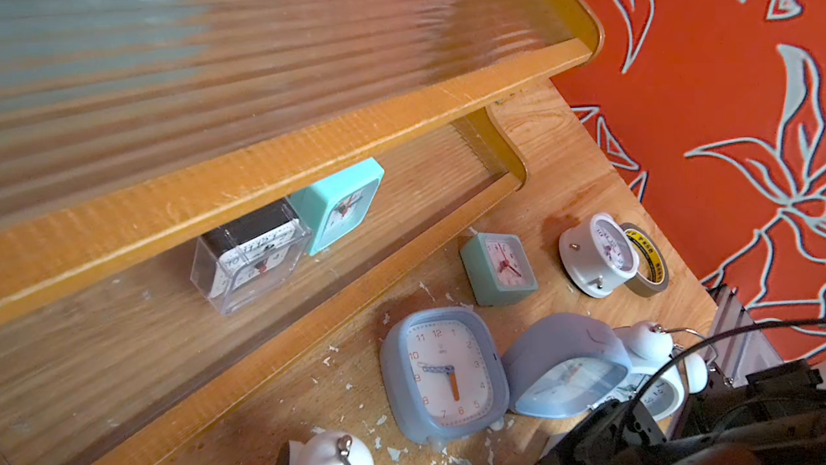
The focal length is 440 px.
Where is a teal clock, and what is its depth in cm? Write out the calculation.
Location: (493, 253)
Endpoints: (487, 233), (510, 304)
Size in the image = sqrt((510 - 487)^2 + (304 - 233)^2) = 75 px
Real size: about 6.8 cm
Distance from the camera = focal length * real size / size in the image = 440 * 6.8 / 75 = 39.9 cm
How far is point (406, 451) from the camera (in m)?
0.32
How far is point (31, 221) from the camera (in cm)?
11.8
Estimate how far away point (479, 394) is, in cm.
34.2
